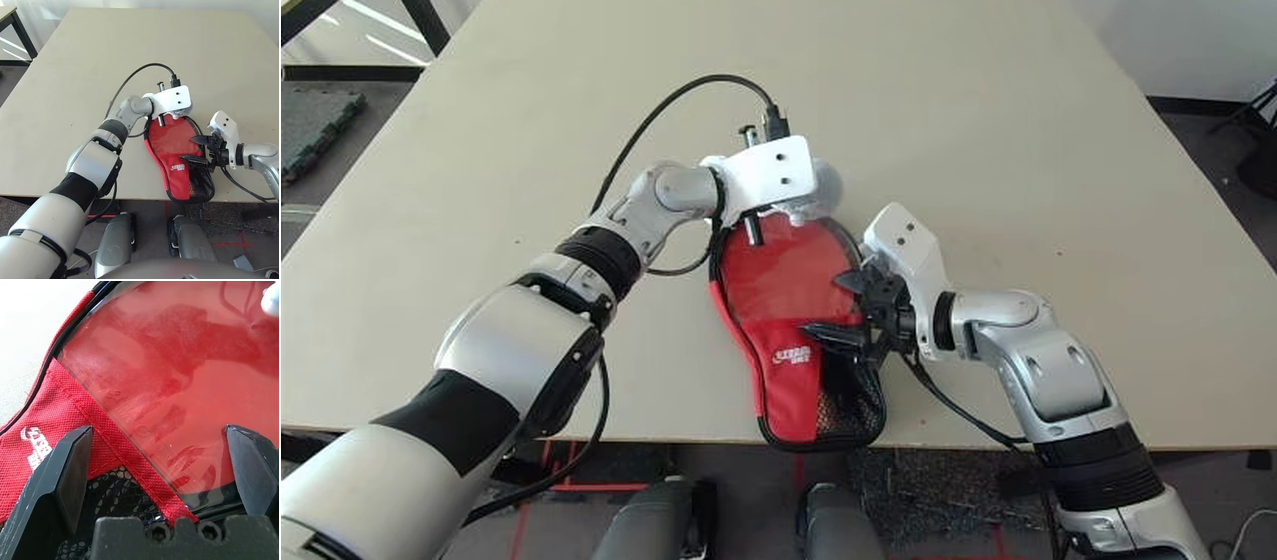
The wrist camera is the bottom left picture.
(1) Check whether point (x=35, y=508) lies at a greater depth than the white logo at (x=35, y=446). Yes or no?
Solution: no
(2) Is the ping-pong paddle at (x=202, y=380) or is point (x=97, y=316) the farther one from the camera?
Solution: point (x=97, y=316)
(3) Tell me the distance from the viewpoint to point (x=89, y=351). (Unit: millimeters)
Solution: 152 mm
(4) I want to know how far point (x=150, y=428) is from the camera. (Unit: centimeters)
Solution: 12.8 cm
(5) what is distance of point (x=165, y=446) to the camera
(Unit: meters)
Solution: 0.125 m
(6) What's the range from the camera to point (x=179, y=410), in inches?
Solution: 5.1 in
